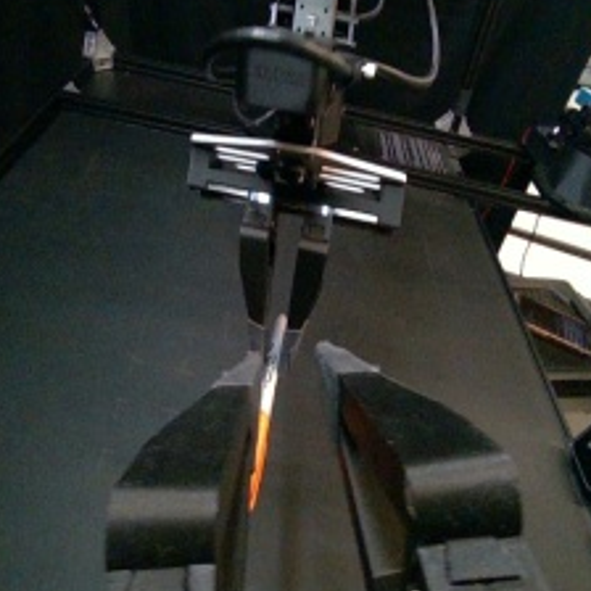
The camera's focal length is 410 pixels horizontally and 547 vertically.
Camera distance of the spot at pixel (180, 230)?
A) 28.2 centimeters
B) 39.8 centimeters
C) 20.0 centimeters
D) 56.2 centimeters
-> D) 56.2 centimeters
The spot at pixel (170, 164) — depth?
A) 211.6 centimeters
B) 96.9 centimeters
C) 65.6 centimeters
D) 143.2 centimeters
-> C) 65.6 centimeters
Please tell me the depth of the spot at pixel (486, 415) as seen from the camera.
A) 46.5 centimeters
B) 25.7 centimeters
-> A) 46.5 centimeters
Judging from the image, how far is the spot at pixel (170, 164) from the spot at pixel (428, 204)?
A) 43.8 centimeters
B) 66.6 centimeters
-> A) 43.8 centimeters
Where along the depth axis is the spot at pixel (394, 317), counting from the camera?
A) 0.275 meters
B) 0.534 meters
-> B) 0.534 meters
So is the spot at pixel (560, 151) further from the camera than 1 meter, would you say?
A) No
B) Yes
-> A) No
